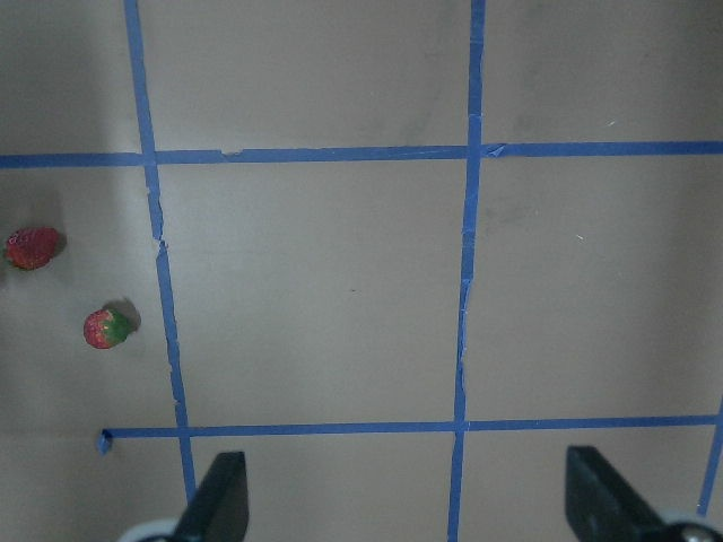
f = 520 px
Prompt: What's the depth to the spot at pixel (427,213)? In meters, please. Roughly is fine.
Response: 0.41 meters

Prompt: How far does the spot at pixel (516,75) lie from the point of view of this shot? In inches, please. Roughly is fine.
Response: 15 inches

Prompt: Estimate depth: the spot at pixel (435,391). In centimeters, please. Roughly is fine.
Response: 45 centimeters

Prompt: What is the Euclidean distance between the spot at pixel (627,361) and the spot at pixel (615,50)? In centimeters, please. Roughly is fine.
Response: 25 centimeters

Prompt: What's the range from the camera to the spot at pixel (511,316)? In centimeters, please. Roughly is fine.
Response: 43 centimeters

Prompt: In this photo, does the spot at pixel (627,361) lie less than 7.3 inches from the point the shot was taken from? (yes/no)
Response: No

